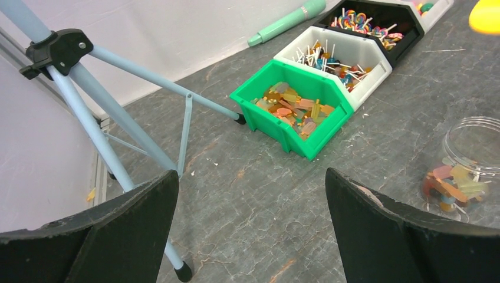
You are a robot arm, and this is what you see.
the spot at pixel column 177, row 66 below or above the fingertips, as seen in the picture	above
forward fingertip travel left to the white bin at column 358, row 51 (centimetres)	35.3
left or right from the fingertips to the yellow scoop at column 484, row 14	right
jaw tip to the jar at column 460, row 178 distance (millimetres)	276
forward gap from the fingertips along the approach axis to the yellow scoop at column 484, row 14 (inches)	5.7
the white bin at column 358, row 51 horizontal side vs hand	right
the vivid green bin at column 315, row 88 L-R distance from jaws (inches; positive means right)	4.4
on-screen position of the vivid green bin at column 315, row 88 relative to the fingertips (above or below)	above
